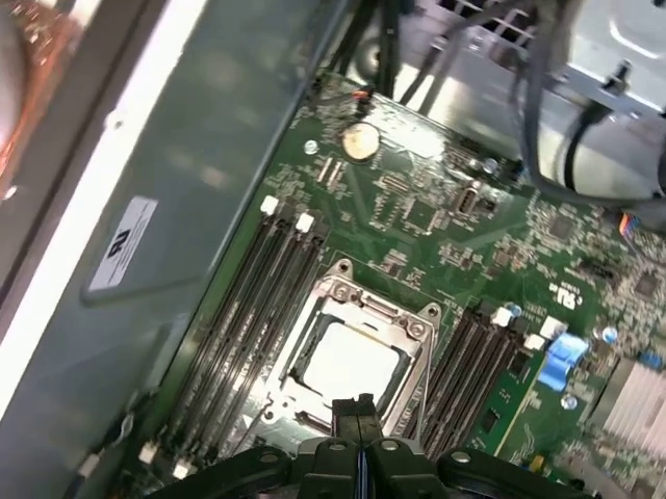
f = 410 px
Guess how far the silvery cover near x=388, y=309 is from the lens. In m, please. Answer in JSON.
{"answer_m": 0.225}
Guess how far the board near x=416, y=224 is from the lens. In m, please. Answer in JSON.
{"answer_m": 0.231}
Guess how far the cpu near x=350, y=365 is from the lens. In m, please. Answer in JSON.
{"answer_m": 0.223}
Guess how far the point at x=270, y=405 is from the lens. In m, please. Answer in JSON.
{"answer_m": 0.231}
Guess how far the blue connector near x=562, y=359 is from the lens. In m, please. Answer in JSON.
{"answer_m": 0.228}
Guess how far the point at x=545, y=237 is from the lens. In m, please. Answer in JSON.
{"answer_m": 0.231}
